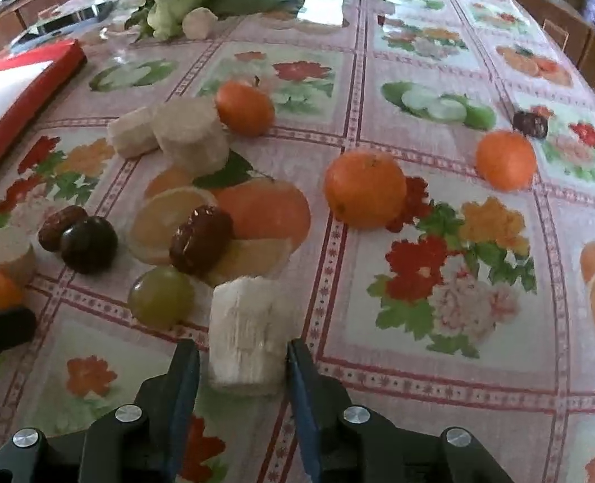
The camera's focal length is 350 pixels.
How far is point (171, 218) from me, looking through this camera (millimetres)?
161 millimetres

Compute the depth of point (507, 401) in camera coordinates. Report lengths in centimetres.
11.5 centimetres

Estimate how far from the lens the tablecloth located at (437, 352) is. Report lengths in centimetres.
12.8 centimetres

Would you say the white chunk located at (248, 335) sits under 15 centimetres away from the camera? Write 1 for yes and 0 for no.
1

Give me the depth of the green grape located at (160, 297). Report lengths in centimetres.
12.1 centimetres

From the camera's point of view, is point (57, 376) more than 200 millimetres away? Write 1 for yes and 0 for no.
0

